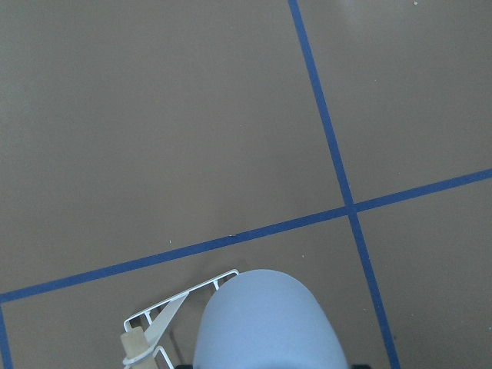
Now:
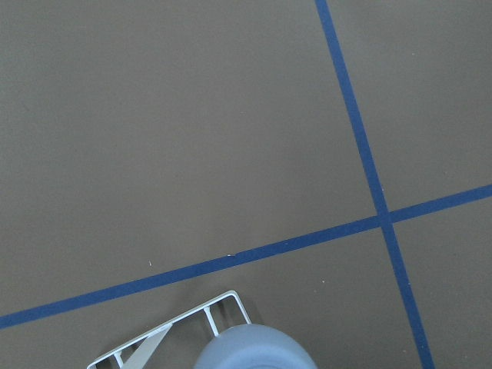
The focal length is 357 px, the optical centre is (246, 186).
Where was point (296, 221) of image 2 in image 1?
[283, 210]
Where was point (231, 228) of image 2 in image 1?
[233, 215]
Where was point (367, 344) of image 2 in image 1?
[336, 304]
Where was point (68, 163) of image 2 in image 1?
[107, 164]
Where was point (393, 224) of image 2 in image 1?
[357, 213]
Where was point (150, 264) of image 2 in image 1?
[170, 242]
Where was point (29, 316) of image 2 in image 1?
[78, 281]
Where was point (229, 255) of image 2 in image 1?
[231, 236]
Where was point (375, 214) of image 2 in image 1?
[343, 205]
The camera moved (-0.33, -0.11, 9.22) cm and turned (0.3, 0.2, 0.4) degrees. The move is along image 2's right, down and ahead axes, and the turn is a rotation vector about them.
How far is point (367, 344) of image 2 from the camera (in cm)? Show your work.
Match in image 1: (336, 304)
Lens distortion: small
Without the rotation = (336, 304) rotated by (-0.3, -0.2, -0.4) degrees = (336, 305)
Shift in y = 305 − 344 = -39 px
Pixels from centre = 305 − 186 = 119 px
Depth = (focal length × move down − pixels from centre × move ahead) / shift = (357 × (-0.11) − 119 × 9.22) / (-39) = (-39.27 − 1097.18) / (-39) = -1136.45 / (-39) = 29.1 cm
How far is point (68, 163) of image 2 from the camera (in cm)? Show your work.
Match in image 1: (107, 164)
Lens distortion: small
Without the rotation = (107, 164) rotated by (-0.3, -0.2, -0.4) degrees = (105, 167)
Shift in x = 105 − 68 = 37 px
Pixels from centre = 105 − 246 = -141 px
Depth = (focal length × move right − pixels from centre × move ahead) / shift = (357 × (-0.33) − (-141) × 9.22) / 37 = (-117.81 − (-1300.02)) / 37 = 1182.21 / 37 = 32.0 cm
